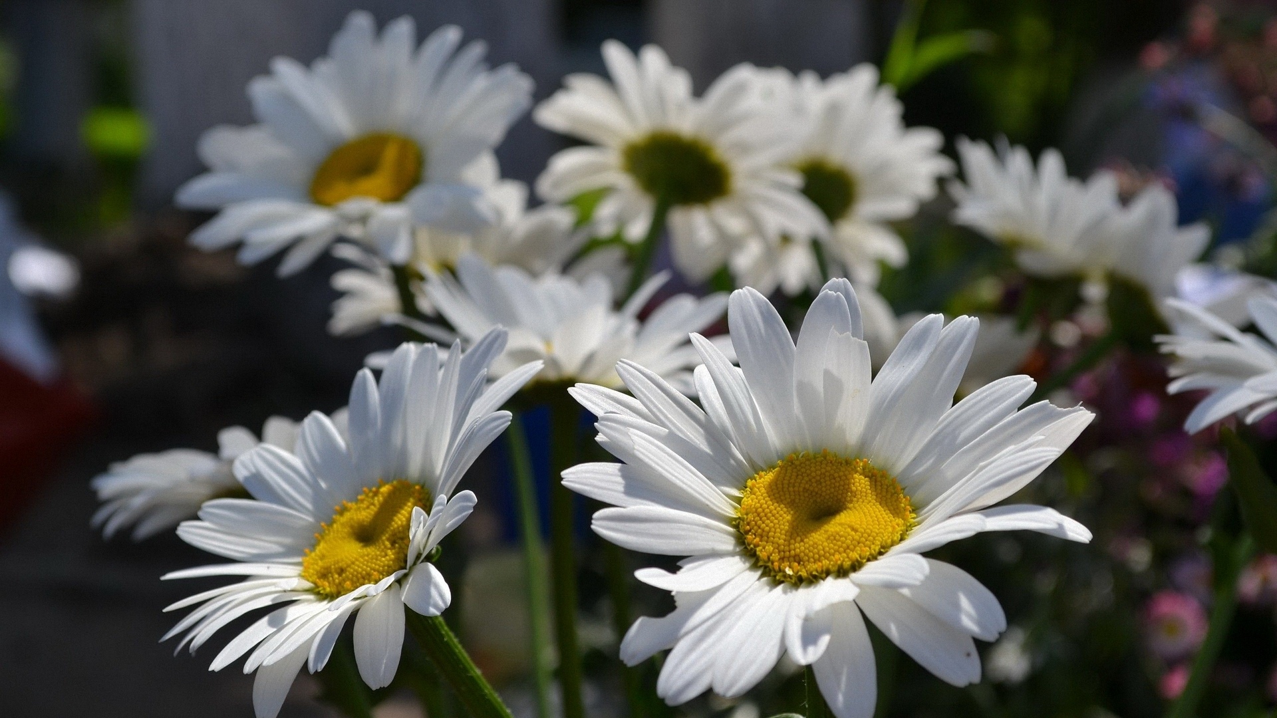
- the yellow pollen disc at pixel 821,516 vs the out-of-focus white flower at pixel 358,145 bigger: out-of-focus white flower
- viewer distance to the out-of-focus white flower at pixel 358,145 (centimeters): 33.6
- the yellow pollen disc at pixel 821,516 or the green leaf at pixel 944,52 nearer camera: yellow pollen disc
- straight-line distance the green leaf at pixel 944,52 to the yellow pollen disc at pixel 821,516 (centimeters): 24.1
